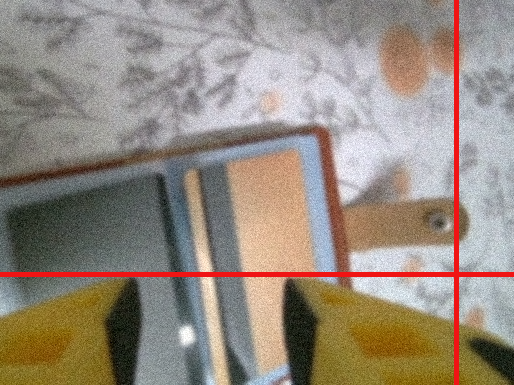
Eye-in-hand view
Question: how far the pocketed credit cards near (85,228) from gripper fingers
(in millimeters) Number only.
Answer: 63

